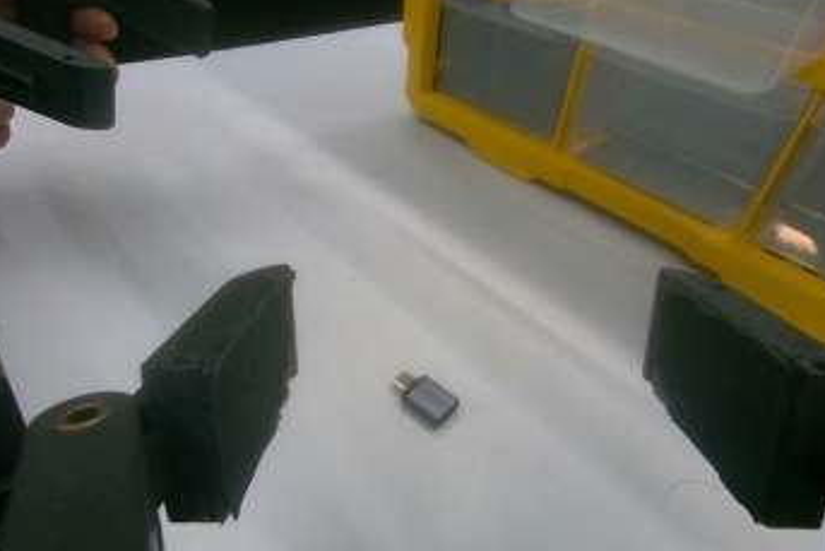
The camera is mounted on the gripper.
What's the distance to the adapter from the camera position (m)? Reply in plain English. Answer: 0.205 meters, roughly.
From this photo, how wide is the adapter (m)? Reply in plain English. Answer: Roughly 0.015 meters.
